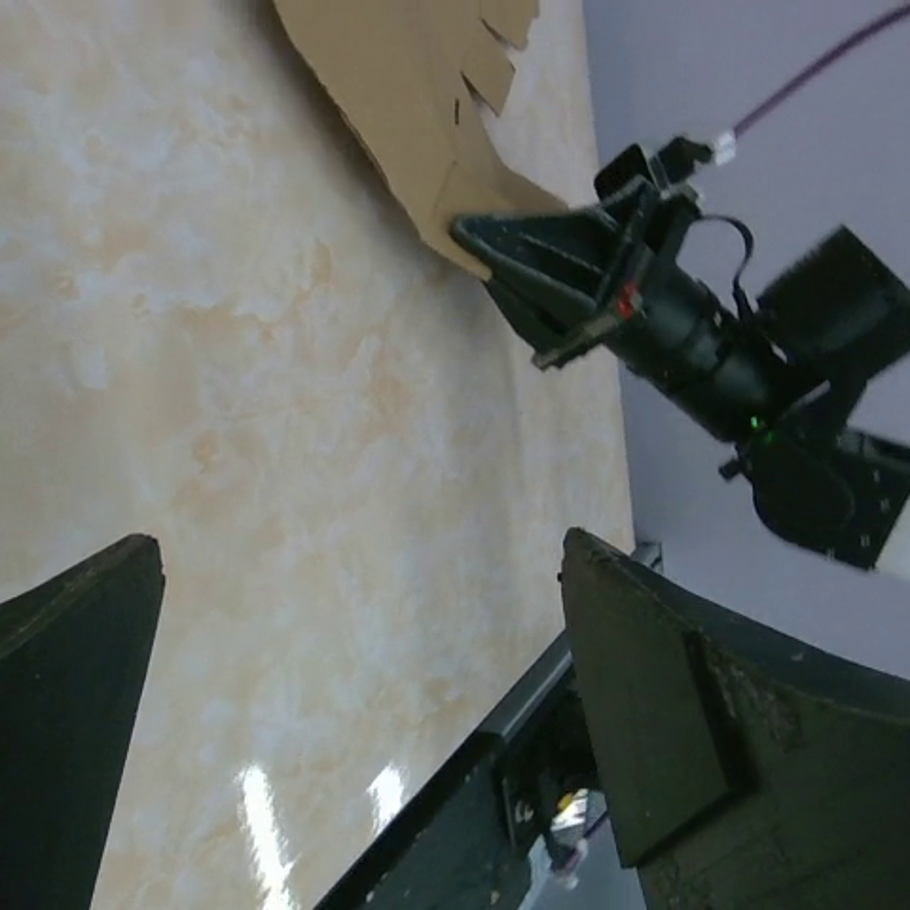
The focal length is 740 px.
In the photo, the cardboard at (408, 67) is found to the right of the gripper.
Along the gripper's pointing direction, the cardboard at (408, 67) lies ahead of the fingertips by 29 centimeters.
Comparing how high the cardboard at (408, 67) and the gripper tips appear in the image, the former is higher.
